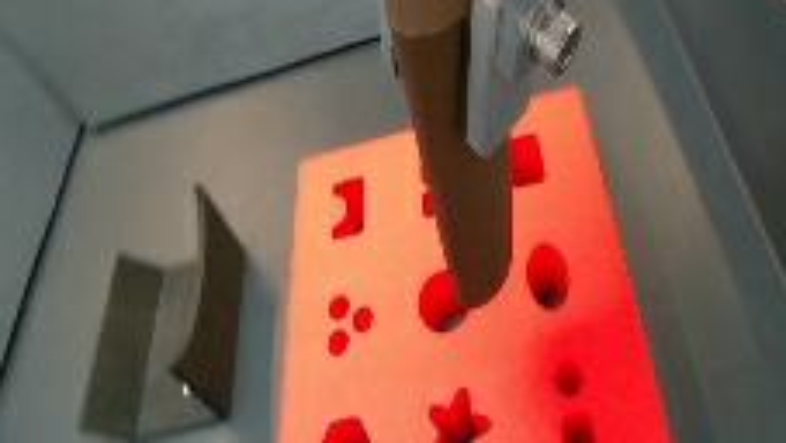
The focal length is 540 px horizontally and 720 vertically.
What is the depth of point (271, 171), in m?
0.52
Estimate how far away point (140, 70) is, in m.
0.60
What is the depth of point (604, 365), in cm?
31.7
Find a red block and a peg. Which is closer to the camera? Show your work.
Red block: pixel (514, 410), depth: about 31.6 cm
Peg: pixel (451, 133), depth: about 15.5 cm
Depths: 15.5 < 31.6
Closer: peg
